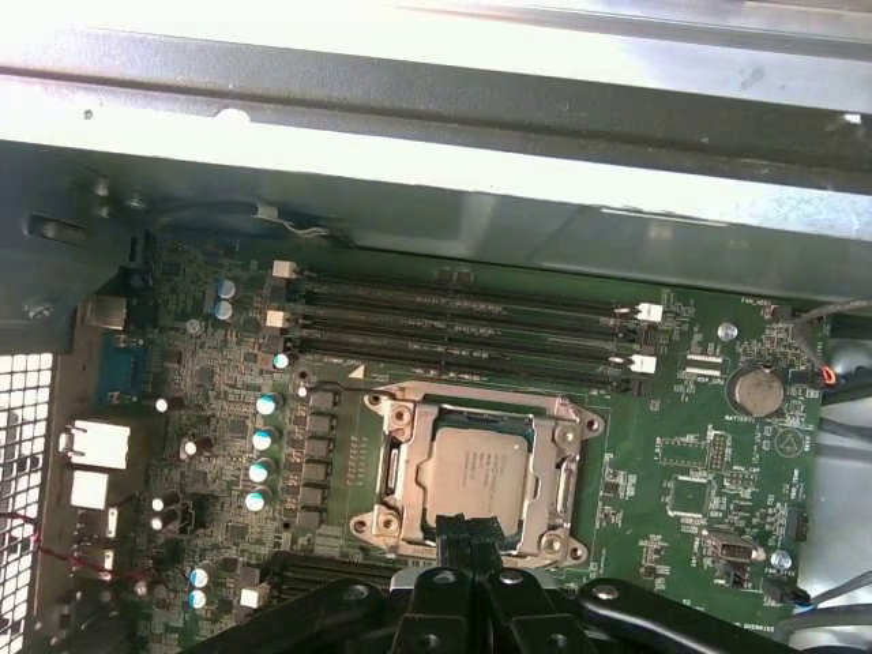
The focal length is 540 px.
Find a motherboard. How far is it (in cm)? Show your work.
Pixel: (349, 395)
Edge pixels: (156, 445), (816, 421)
Span in pixels = √((816 - 156)² + (445 - 421)²) = 660 px
Physical span ≈ 29.1 cm
Depth = focal length × physical span / span in pixels = 540 × 29.1 / 660 = 23.8 cm
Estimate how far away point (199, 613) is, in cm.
24.0
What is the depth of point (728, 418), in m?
0.234
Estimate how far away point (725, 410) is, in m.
0.234
